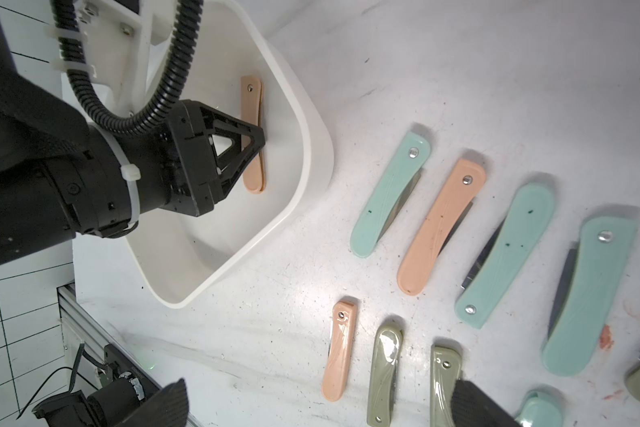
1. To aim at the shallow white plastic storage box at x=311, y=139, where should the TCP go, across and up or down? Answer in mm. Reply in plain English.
Lining up the fingers on the shallow white plastic storage box at x=311, y=139 means moving them 5 mm left and 66 mm up.
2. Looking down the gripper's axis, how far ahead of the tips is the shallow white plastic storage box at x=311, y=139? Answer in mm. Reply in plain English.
Measured along the approach axis, the fingertips are short of the shallow white plastic storage box at x=311, y=139 by 121 mm.
